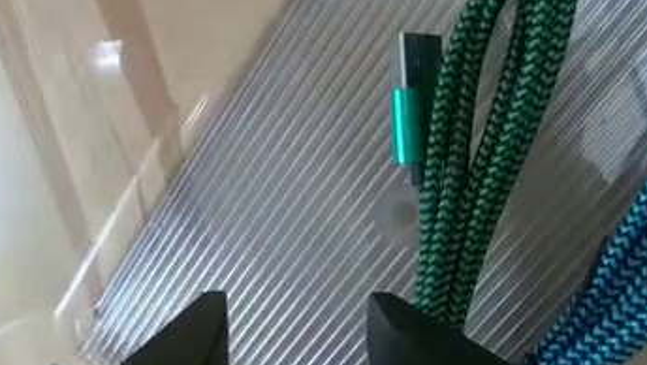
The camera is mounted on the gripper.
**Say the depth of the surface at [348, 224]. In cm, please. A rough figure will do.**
Around 17 cm.

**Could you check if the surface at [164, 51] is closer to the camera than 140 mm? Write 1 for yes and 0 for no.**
0

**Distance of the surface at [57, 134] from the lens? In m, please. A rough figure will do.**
About 0.19 m.

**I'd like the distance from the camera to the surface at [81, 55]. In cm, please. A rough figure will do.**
Looks like 18 cm.

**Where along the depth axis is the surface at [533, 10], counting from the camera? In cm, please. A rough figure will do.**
Somewhere near 12 cm.

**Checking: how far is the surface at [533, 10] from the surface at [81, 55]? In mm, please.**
Straight line: 131 mm.

